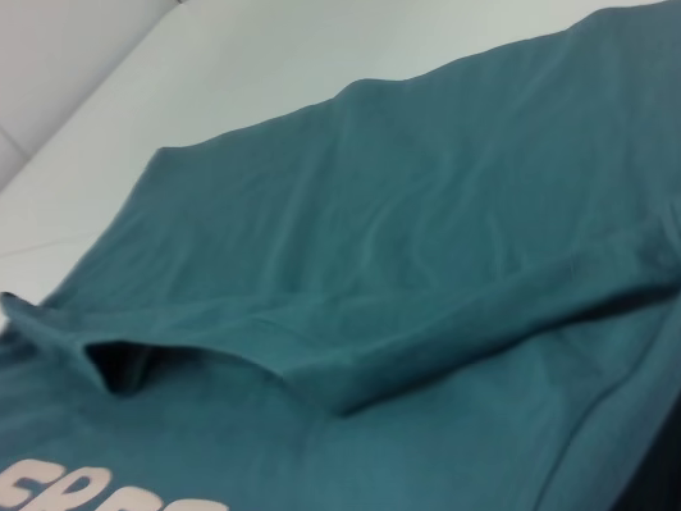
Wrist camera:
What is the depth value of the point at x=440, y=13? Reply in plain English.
About 632 millimeters.
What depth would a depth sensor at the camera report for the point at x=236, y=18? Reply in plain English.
That's 976 millimeters.
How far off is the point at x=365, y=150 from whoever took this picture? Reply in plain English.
513 millimeters, roughly.
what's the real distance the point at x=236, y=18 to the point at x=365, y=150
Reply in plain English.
Around 536 millimeters.
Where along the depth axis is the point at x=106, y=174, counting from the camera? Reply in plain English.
Close to 798 millimeters.
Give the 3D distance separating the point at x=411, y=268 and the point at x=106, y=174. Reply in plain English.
Straight line: 496 millimeters.
